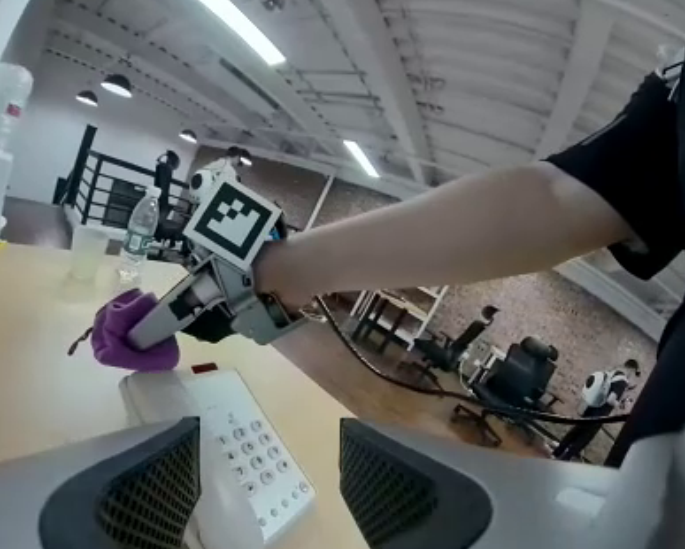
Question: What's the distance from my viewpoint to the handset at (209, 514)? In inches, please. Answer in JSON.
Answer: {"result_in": 5.7}

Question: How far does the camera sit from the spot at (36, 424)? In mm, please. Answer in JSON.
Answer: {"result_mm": 127}

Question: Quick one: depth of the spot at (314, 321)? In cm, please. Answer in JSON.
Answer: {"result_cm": 364.4}

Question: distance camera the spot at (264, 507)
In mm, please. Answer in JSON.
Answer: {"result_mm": 198}

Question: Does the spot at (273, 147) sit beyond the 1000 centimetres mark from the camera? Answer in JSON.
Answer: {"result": false}

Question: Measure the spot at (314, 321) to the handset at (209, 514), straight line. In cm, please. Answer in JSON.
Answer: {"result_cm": 354.0}

